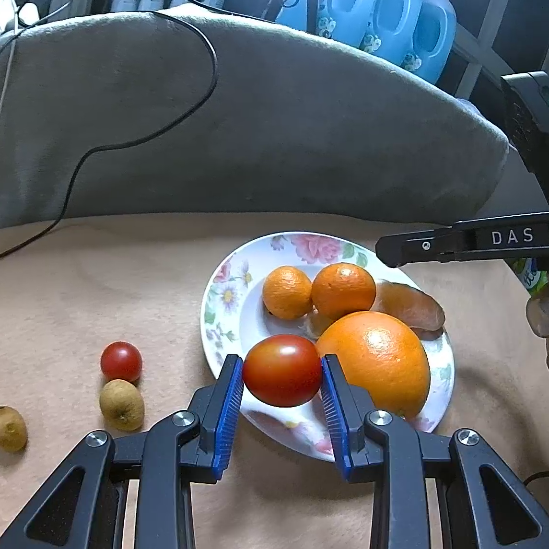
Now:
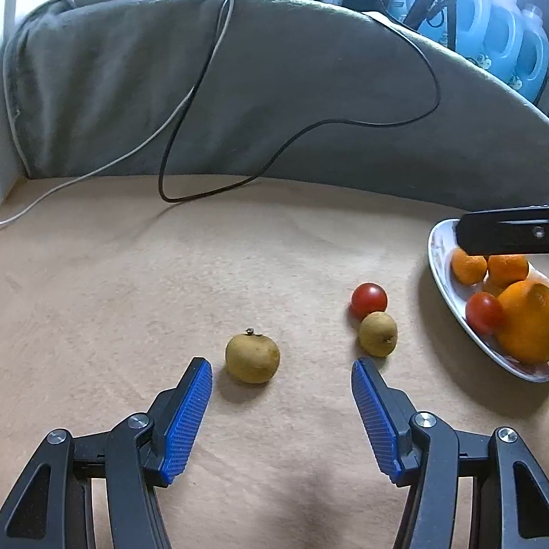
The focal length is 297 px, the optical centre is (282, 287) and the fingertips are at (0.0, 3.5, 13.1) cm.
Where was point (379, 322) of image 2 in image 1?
[111, 394]
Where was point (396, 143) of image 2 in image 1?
[211, 151]
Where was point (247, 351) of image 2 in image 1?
out of view
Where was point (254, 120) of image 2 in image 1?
[51, 161]
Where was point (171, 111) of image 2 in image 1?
out of view
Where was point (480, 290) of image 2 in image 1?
[308, 324]
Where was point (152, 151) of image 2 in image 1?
out of view
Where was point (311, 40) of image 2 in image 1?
[86, 60]
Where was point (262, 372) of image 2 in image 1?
[5, 443]
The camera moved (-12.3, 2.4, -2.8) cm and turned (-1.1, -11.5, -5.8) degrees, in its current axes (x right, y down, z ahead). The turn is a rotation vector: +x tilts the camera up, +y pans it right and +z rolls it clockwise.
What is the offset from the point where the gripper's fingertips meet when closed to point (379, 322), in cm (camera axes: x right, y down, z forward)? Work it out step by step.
In image 1: (111, 394)
Lens distortion: too large to triangulate
Depth ~ 16.9 cm
Right of the camera ~ 5.8 cm
Down from the camera ~ 2.1 cm
From the fingertips = (right, down, depth) - fingertips = (5.8, 2.1, 16.9) - (0.0, 3.5, 13.1) = (5.8, -1.4, 3.8) cm
Would the fingertips close on that exact spot? no
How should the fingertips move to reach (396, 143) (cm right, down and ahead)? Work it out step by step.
In image 1: (211, 151)
Lens distortion: too large to triangulate
Depth ~ 26.6 cm
Right of the camera ~ 11.9 cm
Down from the camera ~ -15.0 cm
From the fingertips = (right, down, depth) - fingertips = (11.9, -15.0, 26.6) - (0.0, 3.5, 13.1) = (11.9, -18.5, 13.5) cm
Would the fingertips close on that exact spot? no
